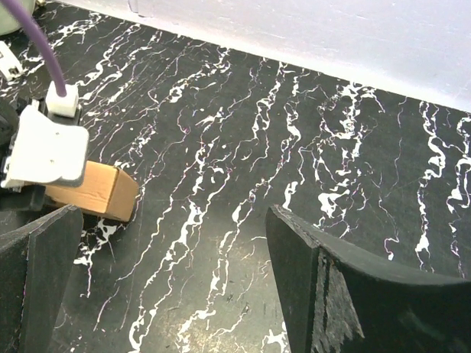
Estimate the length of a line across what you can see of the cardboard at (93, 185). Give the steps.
Physical span: about 5.3 cm
Opposite edges: (86, 211), (99, 164)
Span in the image = sqrt((99 - 86)^2 + (211 - 164)^2) = 49 px
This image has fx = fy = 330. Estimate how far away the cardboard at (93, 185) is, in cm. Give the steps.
Distance from the camera = focal length * physical span / span in the image = 330 * 5.3 / 49 = 35.7 cm
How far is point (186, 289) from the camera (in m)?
0.39
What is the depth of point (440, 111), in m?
0.57
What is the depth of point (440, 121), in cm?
55.6
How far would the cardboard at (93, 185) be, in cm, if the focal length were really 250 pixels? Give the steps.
Distance from the camera = focal length * physical span / span in the image = 250 * 5.3 / 49 = 27.0 cm
